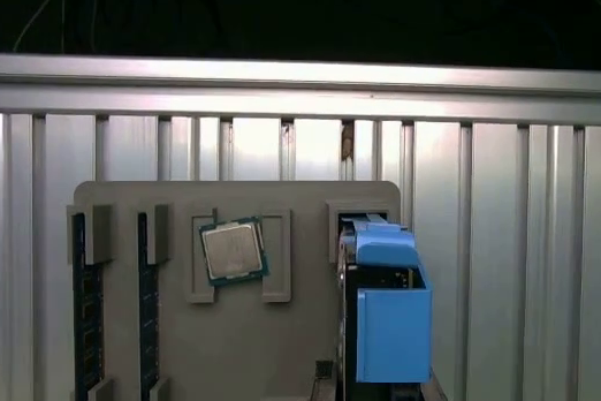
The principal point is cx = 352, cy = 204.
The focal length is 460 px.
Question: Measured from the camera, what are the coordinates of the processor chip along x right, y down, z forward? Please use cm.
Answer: (-7.3, 2.4, 27.7)

